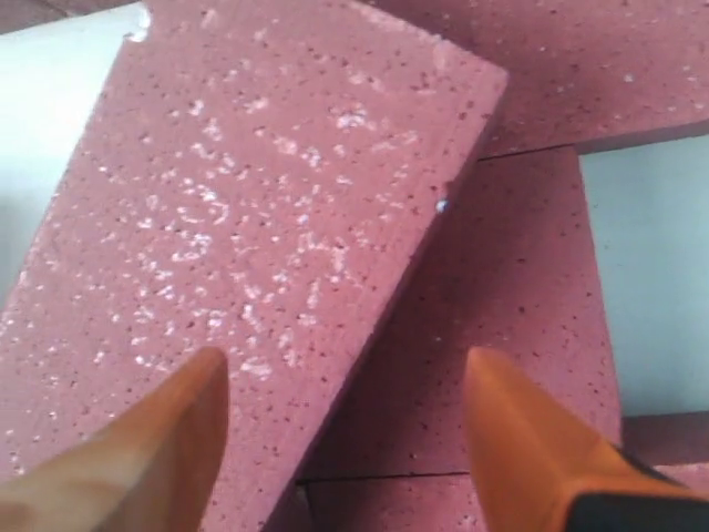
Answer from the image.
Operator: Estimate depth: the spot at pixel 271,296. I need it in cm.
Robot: 17.6
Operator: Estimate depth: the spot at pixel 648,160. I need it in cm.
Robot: 24.3
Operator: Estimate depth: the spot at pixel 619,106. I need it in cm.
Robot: 20.0
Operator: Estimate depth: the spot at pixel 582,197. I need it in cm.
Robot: 20.3
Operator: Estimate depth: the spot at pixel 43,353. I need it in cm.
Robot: 19.5
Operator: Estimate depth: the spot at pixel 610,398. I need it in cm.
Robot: 20.2
